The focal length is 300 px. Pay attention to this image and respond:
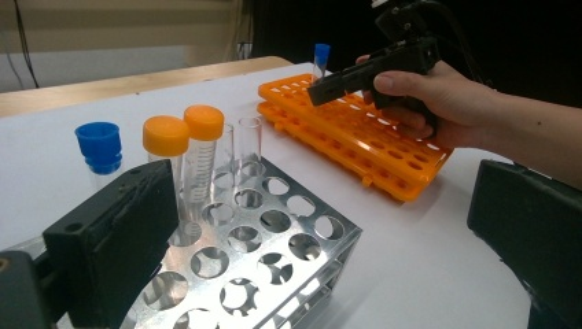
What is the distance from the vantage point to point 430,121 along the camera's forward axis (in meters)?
0.33

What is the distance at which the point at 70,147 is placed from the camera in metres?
0.30

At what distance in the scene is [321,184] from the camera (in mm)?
339

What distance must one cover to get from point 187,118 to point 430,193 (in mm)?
315

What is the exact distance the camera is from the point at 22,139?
29.8 centimetres

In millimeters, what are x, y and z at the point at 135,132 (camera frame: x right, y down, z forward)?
(-181, -38, 346)

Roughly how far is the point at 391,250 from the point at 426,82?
16.6 cm

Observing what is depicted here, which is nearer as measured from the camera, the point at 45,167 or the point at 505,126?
the point at 45,167

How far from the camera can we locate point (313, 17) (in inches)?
53.65

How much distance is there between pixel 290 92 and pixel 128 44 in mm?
1434

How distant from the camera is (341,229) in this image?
7.35 inches

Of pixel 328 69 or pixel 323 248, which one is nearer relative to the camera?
pixel 323 248

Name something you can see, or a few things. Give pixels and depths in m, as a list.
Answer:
- blue-capped tube (102,147): 0.123 m
- metal rack (275,240): 0.167 m

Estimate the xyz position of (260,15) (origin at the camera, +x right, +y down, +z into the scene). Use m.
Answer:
(-0.147, -0.713, 1.419)

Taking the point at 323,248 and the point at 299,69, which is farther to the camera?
the point at 299,69

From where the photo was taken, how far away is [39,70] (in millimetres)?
1340

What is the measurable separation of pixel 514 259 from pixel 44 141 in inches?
15.13

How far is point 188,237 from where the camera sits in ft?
0.52
